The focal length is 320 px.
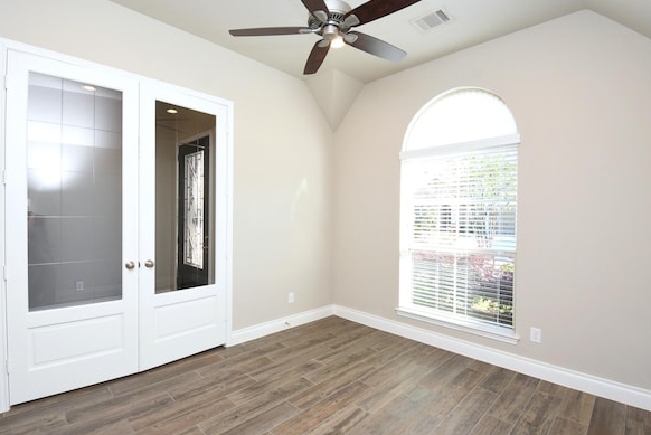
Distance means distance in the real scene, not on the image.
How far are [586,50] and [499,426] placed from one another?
3.06 m

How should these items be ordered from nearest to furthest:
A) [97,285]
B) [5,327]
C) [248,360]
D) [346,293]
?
[5,327]
[97,285]
[248,360]
[346,293]

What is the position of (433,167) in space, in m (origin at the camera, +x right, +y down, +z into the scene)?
(1.25, -0.59, 3.80)

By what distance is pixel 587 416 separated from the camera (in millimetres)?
2394

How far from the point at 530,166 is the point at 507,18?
1.32 m

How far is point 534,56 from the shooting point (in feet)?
9.94

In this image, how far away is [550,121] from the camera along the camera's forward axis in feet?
9.65

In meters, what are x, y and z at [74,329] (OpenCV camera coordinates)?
(-2.03, 0.90, 2.56)

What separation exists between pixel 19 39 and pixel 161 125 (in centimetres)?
108

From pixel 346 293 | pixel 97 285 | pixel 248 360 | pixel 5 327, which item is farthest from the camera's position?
pixel 346 293

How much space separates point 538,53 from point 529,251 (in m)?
1.82

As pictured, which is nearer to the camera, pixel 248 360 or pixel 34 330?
pixel 34 330

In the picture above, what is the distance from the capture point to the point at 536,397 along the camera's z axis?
2.63 metres

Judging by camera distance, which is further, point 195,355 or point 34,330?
point 195,355

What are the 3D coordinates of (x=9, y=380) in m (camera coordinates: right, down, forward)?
(-2.30, 1.19, 2.29)

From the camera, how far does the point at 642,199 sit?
254cm

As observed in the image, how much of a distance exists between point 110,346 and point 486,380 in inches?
130

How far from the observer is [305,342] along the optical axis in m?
3.65

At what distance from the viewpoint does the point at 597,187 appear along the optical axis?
2723 mm

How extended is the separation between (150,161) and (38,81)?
37.0 inches

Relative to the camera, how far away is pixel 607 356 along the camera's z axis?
8.71ft

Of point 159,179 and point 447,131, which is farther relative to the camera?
point 447,131

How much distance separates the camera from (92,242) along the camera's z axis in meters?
2.68
